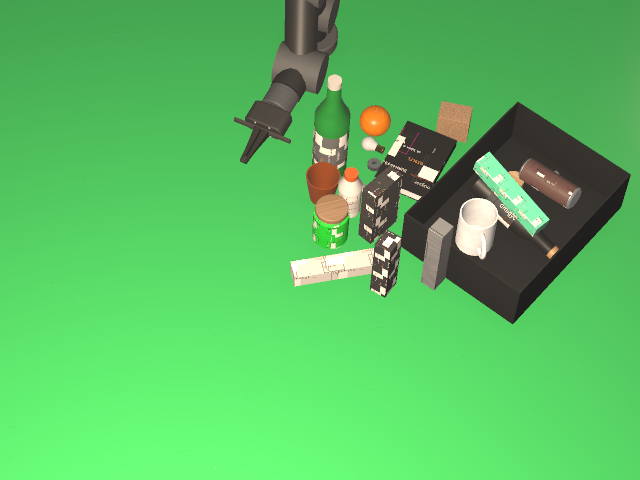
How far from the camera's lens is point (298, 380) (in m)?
3.769

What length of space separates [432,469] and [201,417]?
0.473 metres

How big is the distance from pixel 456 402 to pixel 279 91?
764mm

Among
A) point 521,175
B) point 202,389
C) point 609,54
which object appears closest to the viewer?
point 202,389

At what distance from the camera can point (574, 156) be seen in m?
4.033

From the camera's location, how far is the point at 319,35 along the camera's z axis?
4.213 meters

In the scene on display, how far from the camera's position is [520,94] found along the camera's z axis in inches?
165.88

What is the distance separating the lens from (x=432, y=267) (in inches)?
151.36

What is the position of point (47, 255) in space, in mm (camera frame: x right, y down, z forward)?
(-576, 33, 3918)

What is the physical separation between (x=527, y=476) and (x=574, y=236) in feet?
1.728

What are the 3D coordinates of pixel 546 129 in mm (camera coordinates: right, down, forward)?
(493, -241, 4037)

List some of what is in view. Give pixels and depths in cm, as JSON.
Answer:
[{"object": "jar", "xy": [330, 221], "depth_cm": 386.7}]

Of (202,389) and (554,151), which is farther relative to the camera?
(554,151)

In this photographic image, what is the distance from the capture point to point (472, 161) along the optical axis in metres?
4.020

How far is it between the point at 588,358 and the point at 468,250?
347mm

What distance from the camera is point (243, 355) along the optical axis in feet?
12.459

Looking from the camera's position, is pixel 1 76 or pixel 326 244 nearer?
pixel 326 244

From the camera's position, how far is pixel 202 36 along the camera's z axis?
4275 mm
